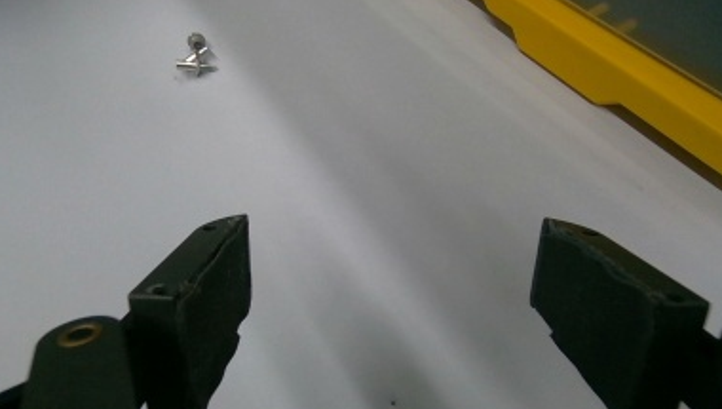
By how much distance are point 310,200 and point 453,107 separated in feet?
0.27

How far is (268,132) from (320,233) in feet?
0.20

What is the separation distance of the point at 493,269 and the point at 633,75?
0.347 ft

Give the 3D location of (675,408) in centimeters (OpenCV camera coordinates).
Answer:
(5.3, 3.4, 7.0)

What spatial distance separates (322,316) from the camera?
15.4 cm

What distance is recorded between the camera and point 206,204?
18.0cm

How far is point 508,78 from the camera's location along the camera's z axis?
0.21 metres

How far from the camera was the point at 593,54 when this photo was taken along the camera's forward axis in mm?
188

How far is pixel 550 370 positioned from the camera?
0.470 feet

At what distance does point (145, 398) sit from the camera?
0.07 m

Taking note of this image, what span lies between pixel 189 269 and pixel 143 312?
0.01m

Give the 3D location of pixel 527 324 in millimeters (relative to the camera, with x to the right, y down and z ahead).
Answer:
(60, 44, 151)

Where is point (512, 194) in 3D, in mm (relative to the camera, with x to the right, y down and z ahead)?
(64, -4, 177)

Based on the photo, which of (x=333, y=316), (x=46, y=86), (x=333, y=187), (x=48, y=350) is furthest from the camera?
(x=46, y=86)

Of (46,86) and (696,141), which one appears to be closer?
(696,141)

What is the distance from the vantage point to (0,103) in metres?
0.22

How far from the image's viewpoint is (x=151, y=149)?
197mm

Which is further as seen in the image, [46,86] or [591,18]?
[46,86]

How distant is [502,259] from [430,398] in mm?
60

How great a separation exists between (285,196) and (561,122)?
0.435 feet

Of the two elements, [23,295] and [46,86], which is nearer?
[23,295]

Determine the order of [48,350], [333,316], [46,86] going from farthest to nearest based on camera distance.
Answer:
[46,86] > [333,316] > [48,350]

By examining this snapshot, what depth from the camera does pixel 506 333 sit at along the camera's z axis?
0.15 meters
